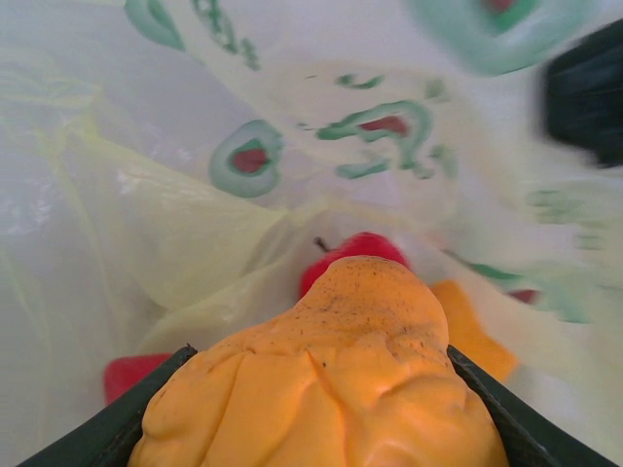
In this image, point x=84, y=278 is behind the lumpy orange fruit at x=341, y=379 by roughly 14.5 centimetres.
The distance from the camera to the red fruit at x=365, y=248 is 20.5 centimetres.
Of point x=68, y=213 and point x=39, y=431, the one sitting further away is point x=68, y=213.
Point x=359, y=183 is at a depth of 30.2 centimetres.
Of point x=25, y=376 and point x=304, y=166, the one with the larger depth is point x=304, y=166.
The camera sees point x=274, y=239 at a depth of 25.6 centimetres.
